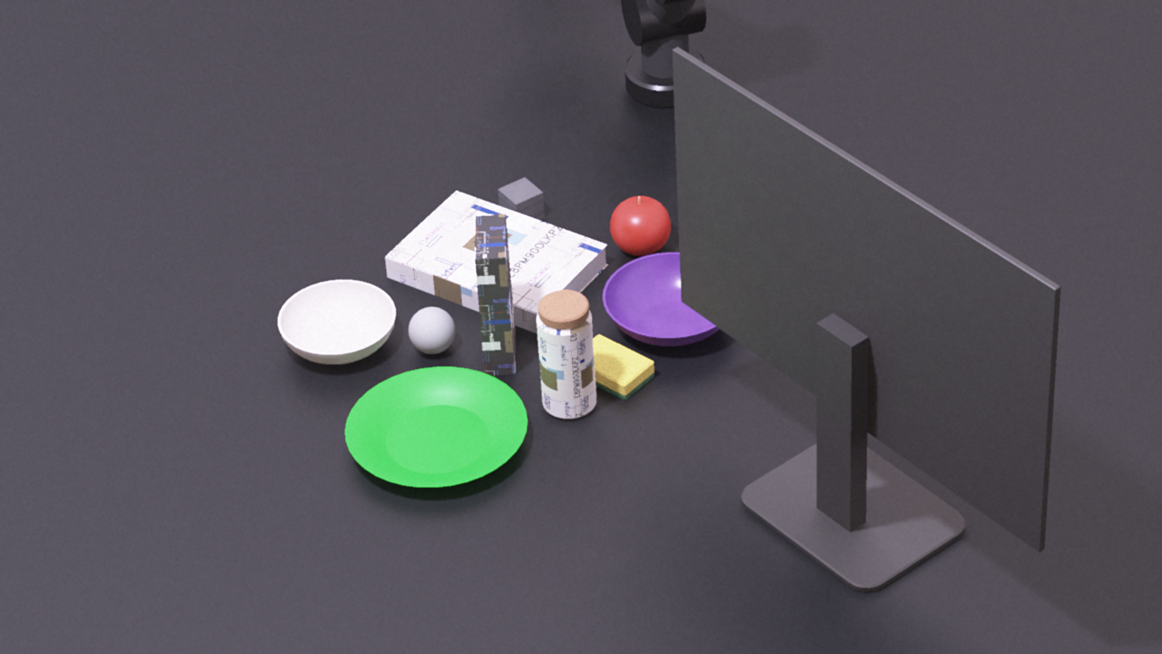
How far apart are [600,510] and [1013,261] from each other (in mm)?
685

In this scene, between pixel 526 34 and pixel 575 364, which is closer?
pixel 575 364

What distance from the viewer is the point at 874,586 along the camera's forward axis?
3.448m

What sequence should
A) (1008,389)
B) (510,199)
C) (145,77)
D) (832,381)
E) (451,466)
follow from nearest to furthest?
(1008,389) → (832,381) → (451,466) → (510,199) → (145,77)

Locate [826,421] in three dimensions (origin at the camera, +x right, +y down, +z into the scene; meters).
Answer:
(0.270, 0.103, 3.449)

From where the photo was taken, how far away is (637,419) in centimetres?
369.6

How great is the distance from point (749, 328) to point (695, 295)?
0.303ft

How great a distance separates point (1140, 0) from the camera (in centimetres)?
432.5

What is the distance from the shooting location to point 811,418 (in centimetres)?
368.2

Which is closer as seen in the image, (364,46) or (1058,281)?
(1058,281)

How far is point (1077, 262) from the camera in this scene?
388.4 centimetres

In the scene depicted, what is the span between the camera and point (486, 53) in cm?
430.2

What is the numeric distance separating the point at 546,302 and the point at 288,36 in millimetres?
894

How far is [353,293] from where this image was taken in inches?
152.04

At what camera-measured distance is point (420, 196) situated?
4055 millimetres

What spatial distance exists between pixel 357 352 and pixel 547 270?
273 millimetres

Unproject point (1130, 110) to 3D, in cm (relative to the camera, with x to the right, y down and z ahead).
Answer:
(72.3, -28.5, 412.7)
